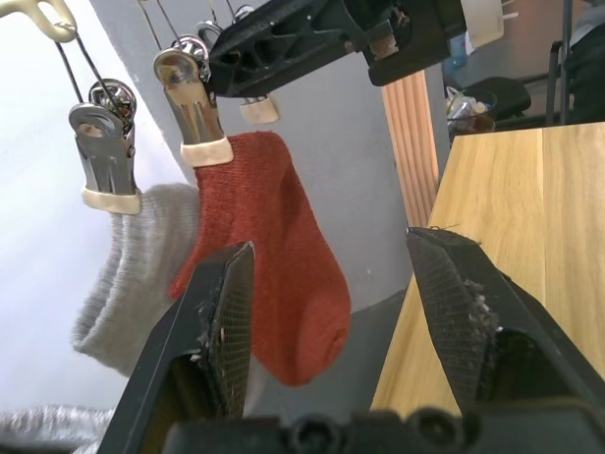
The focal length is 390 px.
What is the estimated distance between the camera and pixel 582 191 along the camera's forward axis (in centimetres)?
34.0

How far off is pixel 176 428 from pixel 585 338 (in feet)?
0.895

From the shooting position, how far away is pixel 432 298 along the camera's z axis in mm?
90

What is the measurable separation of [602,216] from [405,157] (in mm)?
186

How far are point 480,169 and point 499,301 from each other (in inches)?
15.17

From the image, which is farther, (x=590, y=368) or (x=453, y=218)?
(x=453, y=218)

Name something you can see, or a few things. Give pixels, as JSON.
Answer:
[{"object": "light grey knit sock", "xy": [131, 271]}]

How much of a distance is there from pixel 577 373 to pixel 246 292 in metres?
0.066

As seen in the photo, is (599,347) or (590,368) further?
(599,347)

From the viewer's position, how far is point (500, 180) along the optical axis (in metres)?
0.388

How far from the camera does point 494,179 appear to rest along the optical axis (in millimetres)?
391

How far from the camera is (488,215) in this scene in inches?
13.83

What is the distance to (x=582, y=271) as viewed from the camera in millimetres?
277

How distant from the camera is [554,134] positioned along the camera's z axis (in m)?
0.423

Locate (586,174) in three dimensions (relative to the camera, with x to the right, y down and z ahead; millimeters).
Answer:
(266, -49, 356)

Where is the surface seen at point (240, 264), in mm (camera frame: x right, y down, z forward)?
(-14, 9, 89)

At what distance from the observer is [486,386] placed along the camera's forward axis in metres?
0.068

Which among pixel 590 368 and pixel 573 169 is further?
pixel 573 169
